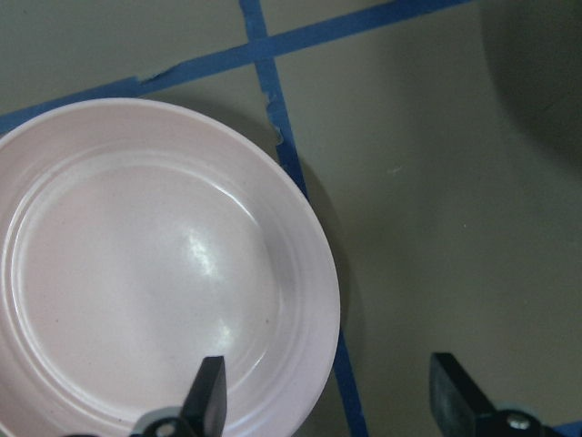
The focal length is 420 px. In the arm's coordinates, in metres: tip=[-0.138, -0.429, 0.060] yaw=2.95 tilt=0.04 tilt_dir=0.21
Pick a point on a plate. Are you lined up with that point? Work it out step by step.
Plate: pixel (162, 246)
Going straight down, the gripper lands at: (323, 320)
Gap right in the image ≈ -0.085 m
Gap up in the image ≈ 0.038 m
Image right, in the arm's axes = (cos(yaw), sin(yaw)) = (cos(2.95), sin(2.95)) = (-0.982, 0.190)
Image up, in the arm's axes = (-sin(yaw), cos(yaw)) = (-0.190, -0.982)
Move = gap right · image right + gap up · image up = -0.085 · (-0.982, 0.190) + 0.038 · (-0.190, -0.982) = (0.076, -0.053) m
Goal = tip + move = (-0.138, -0.429) + (0.076, -0.053) = (-0.062, -0.482) m
Distance to move = √(0.076² + (-0.053)²) = 0.093 m
Lined up (within 0.02 m)? 0.093 ≥ 0.02, so no
